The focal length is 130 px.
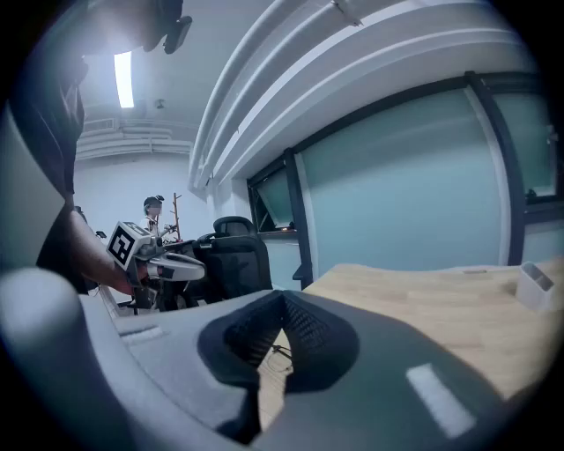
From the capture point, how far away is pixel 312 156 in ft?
4.135

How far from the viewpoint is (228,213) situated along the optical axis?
2.125 m

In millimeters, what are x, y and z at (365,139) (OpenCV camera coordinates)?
(669, -689, 875)

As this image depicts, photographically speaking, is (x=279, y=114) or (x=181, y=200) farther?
(x=181, y=200)

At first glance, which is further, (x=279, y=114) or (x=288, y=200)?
(x=288, y=200)

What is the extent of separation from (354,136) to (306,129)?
0.429 metres

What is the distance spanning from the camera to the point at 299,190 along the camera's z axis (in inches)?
53.57

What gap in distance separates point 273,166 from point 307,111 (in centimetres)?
83.5

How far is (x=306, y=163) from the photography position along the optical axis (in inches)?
52.37

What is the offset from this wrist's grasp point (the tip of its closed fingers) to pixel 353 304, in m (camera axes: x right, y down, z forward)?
(0.245, 0.215, 0.271)

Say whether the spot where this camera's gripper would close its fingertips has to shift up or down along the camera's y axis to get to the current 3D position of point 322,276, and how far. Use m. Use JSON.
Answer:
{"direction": "down", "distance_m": 0.214}

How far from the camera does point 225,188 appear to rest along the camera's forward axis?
2.151 meters

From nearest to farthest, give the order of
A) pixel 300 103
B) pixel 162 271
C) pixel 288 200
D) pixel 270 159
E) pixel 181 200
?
1. pixel 162 271
2. pixel 300 103
3. pixel 270 159
4. pixel 288 200
5. pixel 181 200

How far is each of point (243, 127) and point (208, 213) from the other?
1.925 m

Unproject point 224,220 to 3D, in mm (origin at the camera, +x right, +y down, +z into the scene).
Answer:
(-308, -19, 670)

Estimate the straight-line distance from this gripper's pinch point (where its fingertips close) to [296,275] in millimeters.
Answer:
720

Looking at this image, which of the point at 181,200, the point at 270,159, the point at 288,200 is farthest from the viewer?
the point at 181,200

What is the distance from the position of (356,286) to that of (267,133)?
1.423 meters

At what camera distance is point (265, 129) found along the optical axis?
1256mm

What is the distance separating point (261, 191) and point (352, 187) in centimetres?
144.6

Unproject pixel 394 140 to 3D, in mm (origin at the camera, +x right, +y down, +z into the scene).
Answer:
(828, -624, 720)

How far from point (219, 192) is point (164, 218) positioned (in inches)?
46.02

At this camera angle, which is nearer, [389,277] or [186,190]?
[389,277]

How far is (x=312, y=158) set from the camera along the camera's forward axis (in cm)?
126.3

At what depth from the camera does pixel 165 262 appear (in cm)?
18.5

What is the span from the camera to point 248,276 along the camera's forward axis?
607 millimetres

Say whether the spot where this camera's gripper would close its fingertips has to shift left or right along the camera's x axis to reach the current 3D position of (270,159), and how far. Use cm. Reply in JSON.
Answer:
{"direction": "left", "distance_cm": 14.1}
